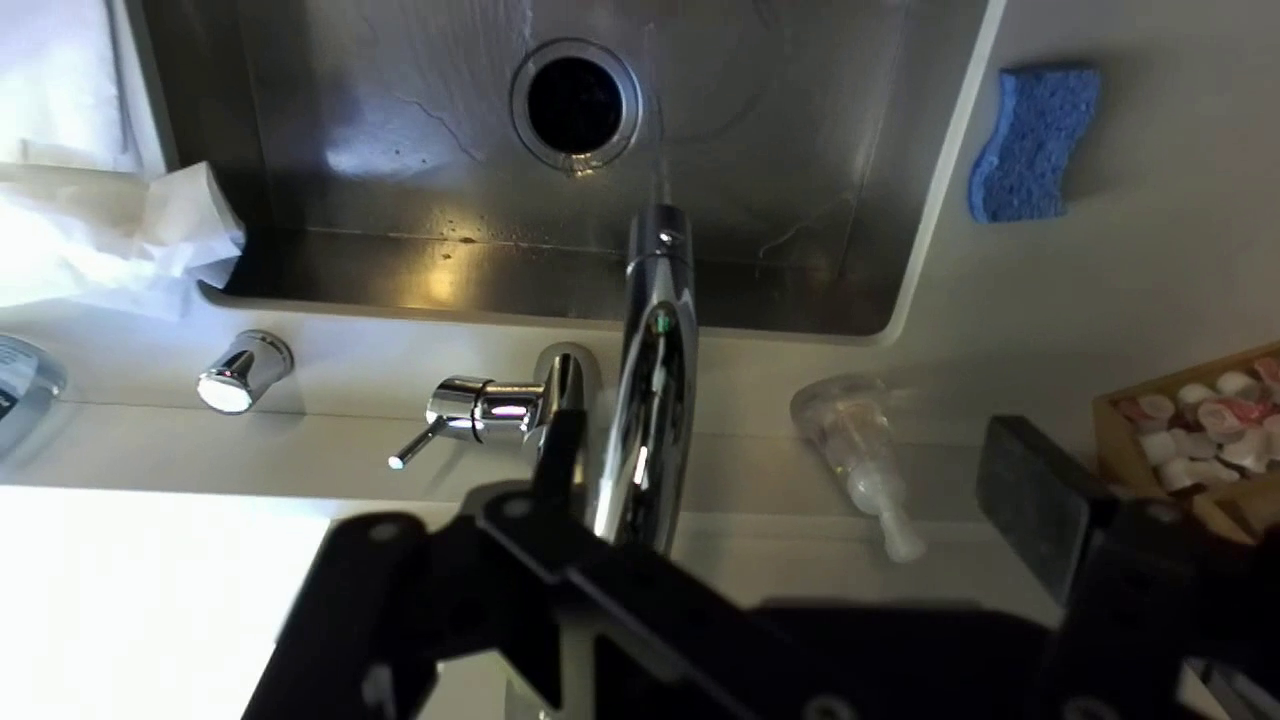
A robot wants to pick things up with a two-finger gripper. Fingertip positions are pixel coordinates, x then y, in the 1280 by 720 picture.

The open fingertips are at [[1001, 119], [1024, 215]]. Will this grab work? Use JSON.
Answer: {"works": false, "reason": "finger_hits_object"}

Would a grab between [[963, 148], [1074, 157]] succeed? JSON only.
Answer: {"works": true}

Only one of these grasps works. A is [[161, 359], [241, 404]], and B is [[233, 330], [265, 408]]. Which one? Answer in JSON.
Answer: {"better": "B", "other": "slips"}

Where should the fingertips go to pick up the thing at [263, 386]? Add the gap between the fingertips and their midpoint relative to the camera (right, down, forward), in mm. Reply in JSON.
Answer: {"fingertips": [[203, 348], [283, 392]], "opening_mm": 64, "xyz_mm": [-310, 7, 568]}

